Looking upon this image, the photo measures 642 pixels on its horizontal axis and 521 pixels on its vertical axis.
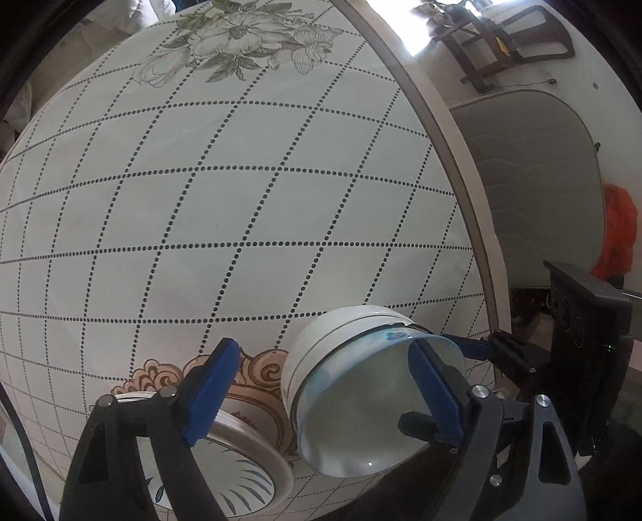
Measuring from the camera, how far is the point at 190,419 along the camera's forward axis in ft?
0.216

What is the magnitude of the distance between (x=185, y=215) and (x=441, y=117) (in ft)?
0.888

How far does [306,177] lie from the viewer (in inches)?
7.03

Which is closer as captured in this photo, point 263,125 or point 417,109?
point 263,125

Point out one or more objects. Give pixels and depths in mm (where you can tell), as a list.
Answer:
- grey padded chair [530, 192]
- orange cloth [618, 233]
- white plate [249, 453]: 145 mm
- round table [241, 209]: 168 mm

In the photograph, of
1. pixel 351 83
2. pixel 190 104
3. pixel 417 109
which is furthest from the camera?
pixel 417 109

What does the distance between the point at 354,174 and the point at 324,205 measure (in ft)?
0.124

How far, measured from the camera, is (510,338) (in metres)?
0.182

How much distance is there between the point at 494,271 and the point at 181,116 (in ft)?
1.256

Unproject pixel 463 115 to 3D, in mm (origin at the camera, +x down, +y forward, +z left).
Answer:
(-288, 326, -258)

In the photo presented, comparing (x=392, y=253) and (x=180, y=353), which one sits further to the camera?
(x=392, y=253)

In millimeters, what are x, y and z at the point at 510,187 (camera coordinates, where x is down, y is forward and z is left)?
(-161, 343, -354)

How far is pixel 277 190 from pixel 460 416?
17.6 centimetres

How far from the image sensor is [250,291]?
0.590 feet

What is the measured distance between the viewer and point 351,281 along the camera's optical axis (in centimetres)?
20.5

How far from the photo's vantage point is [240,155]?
0.526 ft

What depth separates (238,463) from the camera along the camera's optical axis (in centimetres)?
16.5

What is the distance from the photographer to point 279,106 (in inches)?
6.34
